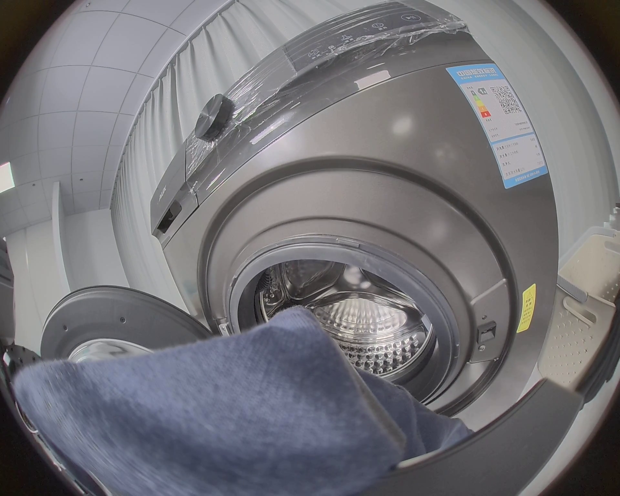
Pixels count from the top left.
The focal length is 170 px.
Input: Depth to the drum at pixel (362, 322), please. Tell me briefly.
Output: Its depth is about 18.8 inches.
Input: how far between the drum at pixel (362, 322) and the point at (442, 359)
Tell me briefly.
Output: Close to 14.3 inches.
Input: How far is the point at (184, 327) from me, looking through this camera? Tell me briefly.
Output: The point at (184, 327) sits about 8.8 inches away.
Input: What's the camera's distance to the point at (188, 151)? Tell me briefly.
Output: It's roughly 7.5 inches from the lens.
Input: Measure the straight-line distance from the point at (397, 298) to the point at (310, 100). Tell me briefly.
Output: About 18.9 inches, straight-line.
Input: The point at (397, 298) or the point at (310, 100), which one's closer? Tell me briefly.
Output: The point at (310, 100).
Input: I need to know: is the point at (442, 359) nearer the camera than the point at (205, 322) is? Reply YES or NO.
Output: YES
